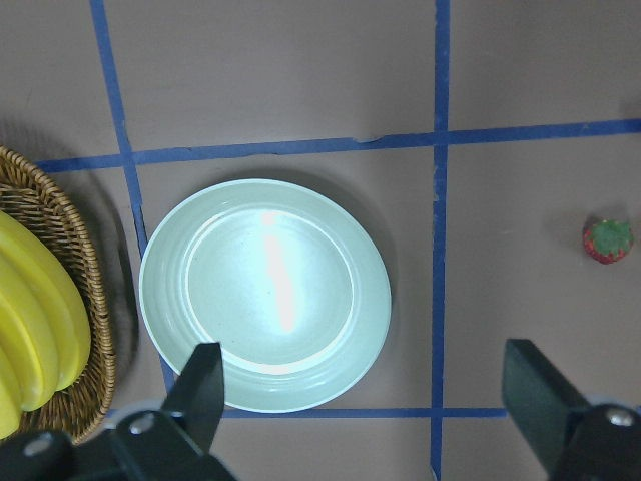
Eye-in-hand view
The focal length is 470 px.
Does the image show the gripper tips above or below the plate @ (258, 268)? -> below
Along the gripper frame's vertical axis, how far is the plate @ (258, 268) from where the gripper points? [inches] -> down by 1.1 in
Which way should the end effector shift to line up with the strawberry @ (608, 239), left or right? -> right
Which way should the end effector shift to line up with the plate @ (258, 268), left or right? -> left
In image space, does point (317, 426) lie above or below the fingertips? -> below
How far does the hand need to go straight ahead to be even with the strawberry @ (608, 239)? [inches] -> 6.9 in
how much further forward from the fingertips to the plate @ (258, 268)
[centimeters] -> 21.3 cm
